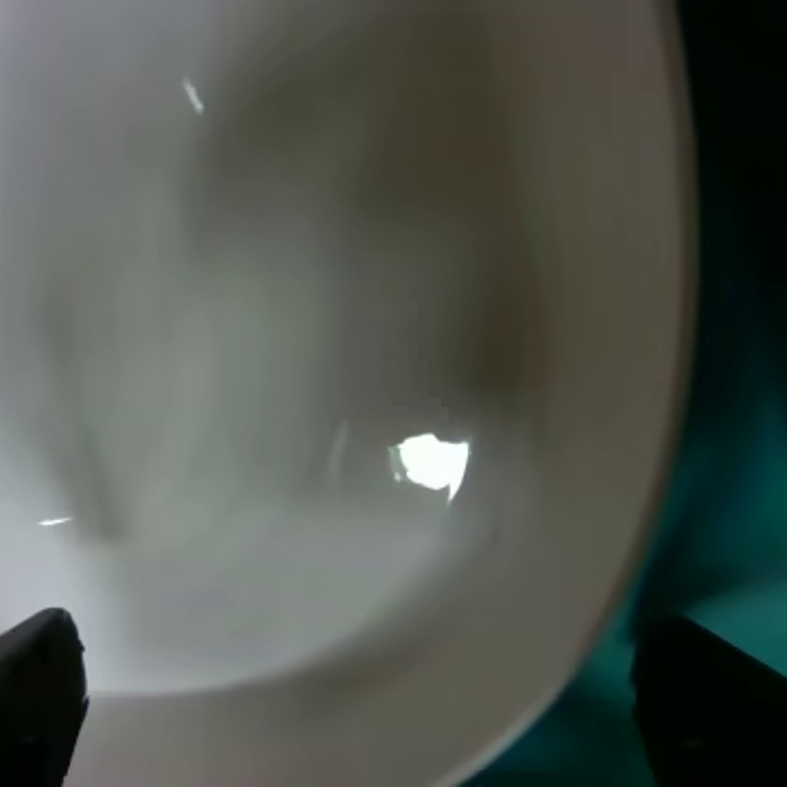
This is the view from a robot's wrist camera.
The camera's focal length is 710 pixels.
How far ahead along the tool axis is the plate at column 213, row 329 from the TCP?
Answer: 22 mm
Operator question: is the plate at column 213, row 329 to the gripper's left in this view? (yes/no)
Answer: Yes
